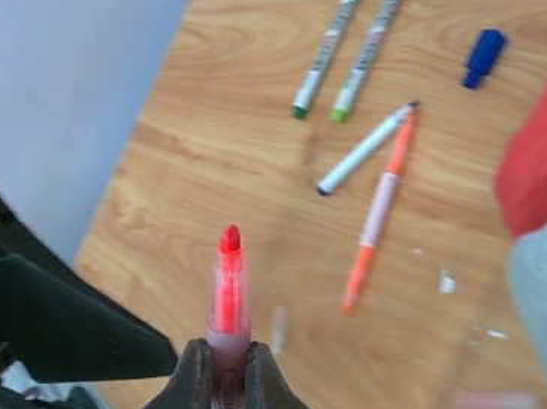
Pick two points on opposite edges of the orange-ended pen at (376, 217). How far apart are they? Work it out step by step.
Physical span ≈ 14.3 cm
Edges: (344, 314), (415, 101)
Apparent span = √((415 - 344)² + (314 - 101)²) = 225 px
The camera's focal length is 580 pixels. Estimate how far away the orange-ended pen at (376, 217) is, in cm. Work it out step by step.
Depth = focal length × physical span / apparent span = 580 × 14.3 / 225 = 36.9 cm
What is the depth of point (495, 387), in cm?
28.3
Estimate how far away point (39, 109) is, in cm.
68.7
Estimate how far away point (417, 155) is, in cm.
36.0
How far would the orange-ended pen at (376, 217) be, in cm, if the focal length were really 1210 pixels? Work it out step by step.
Depth = focal length × physical span / apparent span = 1210 × 14.3 / 225 = 76.9 cm
